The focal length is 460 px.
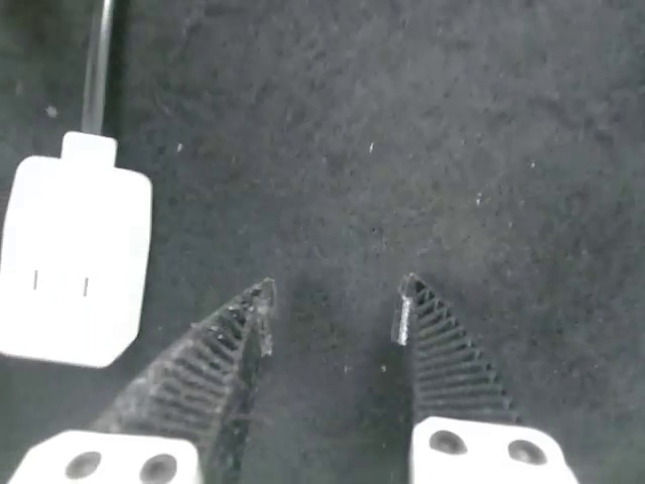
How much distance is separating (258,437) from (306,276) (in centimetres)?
5.2

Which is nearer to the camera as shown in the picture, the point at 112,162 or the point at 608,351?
the point at 112,162

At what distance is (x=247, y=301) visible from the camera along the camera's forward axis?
0.12m

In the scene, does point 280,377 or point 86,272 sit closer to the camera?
point 86,272

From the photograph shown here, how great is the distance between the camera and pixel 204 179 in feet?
0.43

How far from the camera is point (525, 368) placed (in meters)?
0.14

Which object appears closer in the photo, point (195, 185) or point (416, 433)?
point (416, 433)

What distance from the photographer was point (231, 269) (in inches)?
5.28

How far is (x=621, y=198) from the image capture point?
5.37 inches

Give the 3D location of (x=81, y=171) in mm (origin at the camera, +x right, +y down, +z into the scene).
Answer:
(-57, -15, 111)

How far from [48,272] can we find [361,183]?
0.274ft

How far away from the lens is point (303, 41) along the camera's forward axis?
0.414ft

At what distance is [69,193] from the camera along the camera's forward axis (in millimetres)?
110

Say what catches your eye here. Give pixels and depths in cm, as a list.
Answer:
- outlet socket (71, 263): 11.0 cm

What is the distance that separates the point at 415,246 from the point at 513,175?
0.114 feet

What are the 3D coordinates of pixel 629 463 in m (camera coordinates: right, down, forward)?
(0.102, 0.074, 0.148)

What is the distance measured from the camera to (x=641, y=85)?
5.21 inches

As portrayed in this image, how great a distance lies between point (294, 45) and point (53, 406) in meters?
0.13
